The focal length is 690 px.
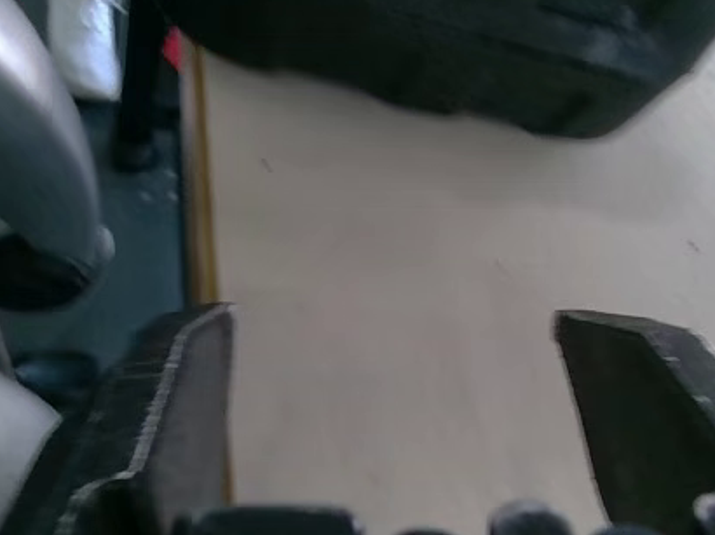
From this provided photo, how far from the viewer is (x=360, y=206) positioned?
0.17 meters

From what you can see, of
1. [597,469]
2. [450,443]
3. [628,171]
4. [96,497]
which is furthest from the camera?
[628,171]

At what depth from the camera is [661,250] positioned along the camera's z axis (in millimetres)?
197

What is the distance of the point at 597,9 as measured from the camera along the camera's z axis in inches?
6.92

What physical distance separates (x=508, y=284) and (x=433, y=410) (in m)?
0.04

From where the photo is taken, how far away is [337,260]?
0.16 metres

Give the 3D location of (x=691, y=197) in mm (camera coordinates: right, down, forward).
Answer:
(103, -21, 214)

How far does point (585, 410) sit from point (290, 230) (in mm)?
77

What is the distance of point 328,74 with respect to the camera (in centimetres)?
18.4

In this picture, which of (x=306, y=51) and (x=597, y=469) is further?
(x=306, y=51)

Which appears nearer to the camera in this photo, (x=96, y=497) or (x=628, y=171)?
(x=96, y=497)

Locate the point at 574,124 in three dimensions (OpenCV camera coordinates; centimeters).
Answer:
(6.2, -4.1, 20.0)

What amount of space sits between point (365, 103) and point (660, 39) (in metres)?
0.08

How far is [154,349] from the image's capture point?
7.9 centimetres

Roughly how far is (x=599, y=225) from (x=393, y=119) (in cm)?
6.5

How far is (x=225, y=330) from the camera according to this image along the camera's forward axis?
0.12 metres

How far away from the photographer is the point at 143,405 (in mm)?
69

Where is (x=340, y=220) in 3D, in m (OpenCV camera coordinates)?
(-0.004, -0.011, 0.163)

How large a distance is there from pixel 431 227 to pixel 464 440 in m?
0.06

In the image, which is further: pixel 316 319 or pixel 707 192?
pixel 707 192

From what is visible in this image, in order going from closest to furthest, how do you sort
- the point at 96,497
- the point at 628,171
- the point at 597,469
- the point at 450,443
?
the point at 96,497
the point at 597,469
the point at 450,443
the point at 628,171

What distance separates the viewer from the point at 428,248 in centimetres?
16.8
